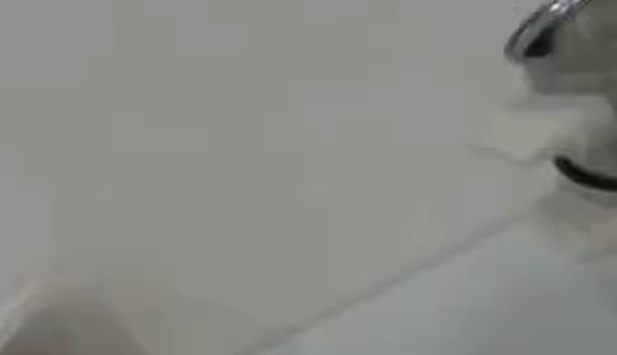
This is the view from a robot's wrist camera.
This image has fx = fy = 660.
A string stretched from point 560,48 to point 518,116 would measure 13 cm.
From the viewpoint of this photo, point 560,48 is 45 cm away.
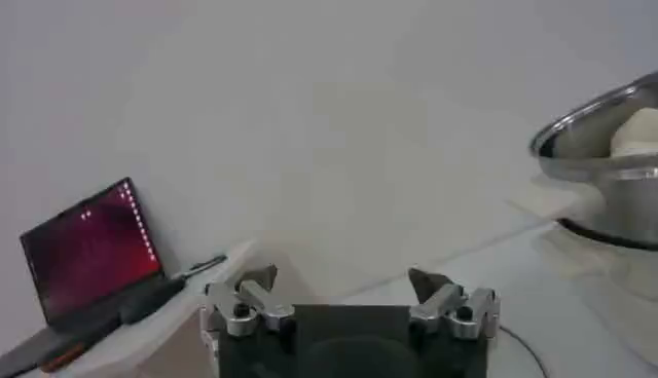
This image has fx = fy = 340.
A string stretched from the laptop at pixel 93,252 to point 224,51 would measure 58 cm.
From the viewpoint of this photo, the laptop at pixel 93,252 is 82 cm away.
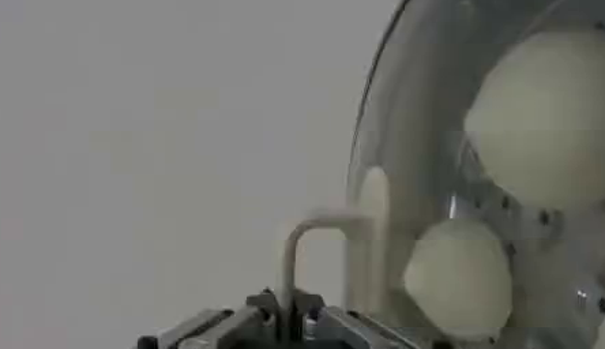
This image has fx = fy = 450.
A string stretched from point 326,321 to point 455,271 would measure 13 cm.
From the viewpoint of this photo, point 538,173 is 18 cm away.
